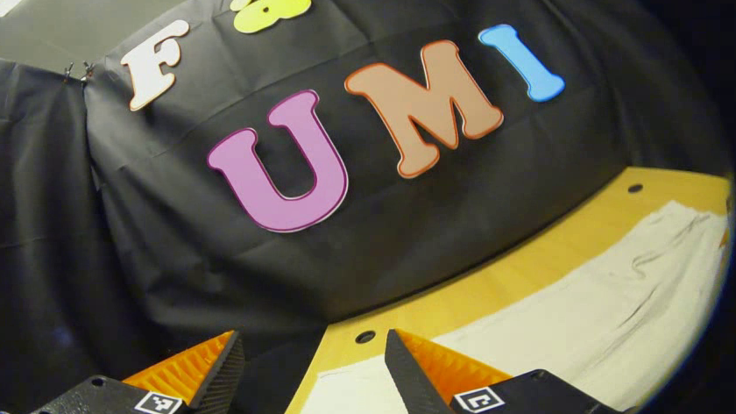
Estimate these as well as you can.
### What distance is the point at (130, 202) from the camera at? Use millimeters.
570 millimeters

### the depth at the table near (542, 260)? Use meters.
0.562 meters

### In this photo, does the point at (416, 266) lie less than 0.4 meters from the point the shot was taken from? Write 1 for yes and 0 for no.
0

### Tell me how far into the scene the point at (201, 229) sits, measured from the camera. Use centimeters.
61.8 centimeters

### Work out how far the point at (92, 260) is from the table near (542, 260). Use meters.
1.145 meters

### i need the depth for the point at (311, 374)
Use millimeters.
517 millimeters

